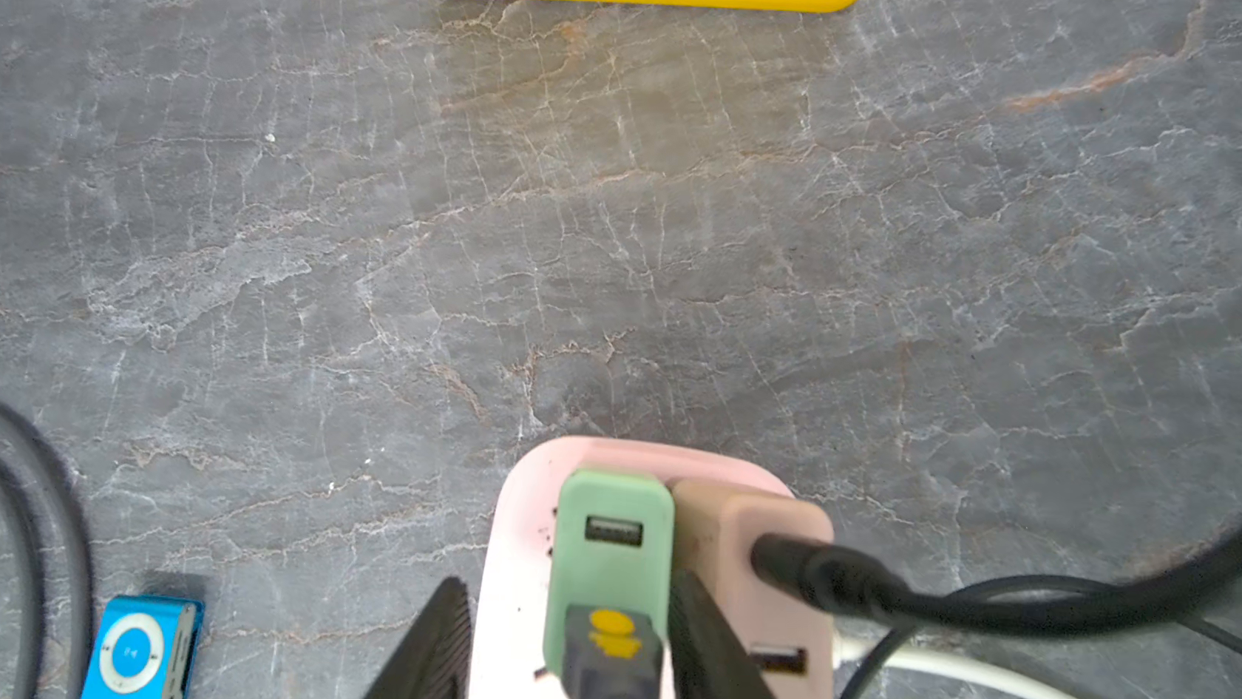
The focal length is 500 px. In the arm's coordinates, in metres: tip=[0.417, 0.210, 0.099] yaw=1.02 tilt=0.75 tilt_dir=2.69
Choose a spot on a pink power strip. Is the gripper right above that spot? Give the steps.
Pink power strip: at (507, 663)
Going straight down, the gripper lands at: (562, 610)
Offset right in the image ≈ -0.019 m
Offset up in the image ≈ -0.024 m
Image right, in the arm's axes = (cos(yaw), sin(yaw)) = (cos(1.02), sin(1.02)) = (0.523, 0.852)
Image up, in the arm's axes = (-sin(yaw), cos(yaw)) = (-0.852, 0.523)
Move = offset right × image right + offset up × image up = -0.019 × (0.523, 0.852) + (-0.024) × (-0.852, 0.523) = (0.011, -0.029) m
Target = tip + move = (0.417, 0.210) + (0.011, -0.029) = (0.428, 0.181) m
Length of the move = √(0.011² + (-0.029)²) = 0.031 m
Lined up (within 0.02 m)? 0.031 ≥ 0.02, so no
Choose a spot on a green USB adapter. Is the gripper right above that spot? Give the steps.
Green USB adapter: at (608, 555)
Going straight down, the gripper lands at: (562, 610)
Offset right in the image ≈ 0.009 m
Offset up in the image ≈ 0.010 m
Image right, in the arm's axes = (cos(yaw), sin(yaw)) = (cos(1.02), sin(1.02)) = (0.523, 0.852)
Image up, in the arm's axes = (-sin(yaw), cos(yaw)) = (-0.852, 0.523)
Move = offset right × image right + offset up × image up = 0.009 × (0.523, 0.852) + 0.010 × (-0.852, 0.523) = (-0.004, 0.013) m
Target = tip + move = (0.417, 0.210) + (-0.004, 0.013) = (0.413, 0.223) m
Length of the move = √((-0.004)² + 0.013²) = 0.014 m
Lined up (within 0.02 m)? 0.014 < 0.02, so yes
